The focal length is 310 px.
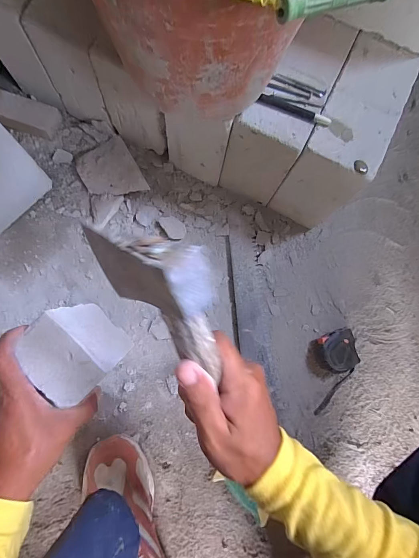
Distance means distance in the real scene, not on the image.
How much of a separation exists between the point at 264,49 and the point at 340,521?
40.5 centimetres

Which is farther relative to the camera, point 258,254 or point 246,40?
point 258,254

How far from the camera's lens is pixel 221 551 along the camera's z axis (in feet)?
1.699

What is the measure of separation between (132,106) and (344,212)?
16.82 inches

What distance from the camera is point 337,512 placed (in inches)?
9.66

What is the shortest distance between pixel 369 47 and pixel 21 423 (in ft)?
2.096

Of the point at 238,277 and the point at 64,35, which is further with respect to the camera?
the point at 238,277

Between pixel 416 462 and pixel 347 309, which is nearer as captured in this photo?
pixel 416 462

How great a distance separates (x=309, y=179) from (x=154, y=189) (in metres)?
0.279

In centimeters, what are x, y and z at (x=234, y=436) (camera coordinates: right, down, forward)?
(1.9, 11.9, 23.6)

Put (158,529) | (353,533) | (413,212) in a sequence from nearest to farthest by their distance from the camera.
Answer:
(353,533), (158,529), (413,212)

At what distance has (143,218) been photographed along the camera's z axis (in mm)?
574

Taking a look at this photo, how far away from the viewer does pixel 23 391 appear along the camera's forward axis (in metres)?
0.317

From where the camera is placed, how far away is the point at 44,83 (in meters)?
0.530

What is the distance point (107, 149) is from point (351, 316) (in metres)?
0.551

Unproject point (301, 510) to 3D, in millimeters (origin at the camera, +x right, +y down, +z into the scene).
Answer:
(73, 184, 247)

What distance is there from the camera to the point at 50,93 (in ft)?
1.808

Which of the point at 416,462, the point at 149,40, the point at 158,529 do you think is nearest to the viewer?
the point at 149,40

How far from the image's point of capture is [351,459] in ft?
1.814

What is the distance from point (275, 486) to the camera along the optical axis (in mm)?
250

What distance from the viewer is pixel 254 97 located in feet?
1.313

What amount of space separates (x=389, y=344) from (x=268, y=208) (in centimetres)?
34.4

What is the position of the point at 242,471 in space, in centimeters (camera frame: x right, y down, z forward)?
(2.6, 15.2, 24.7)
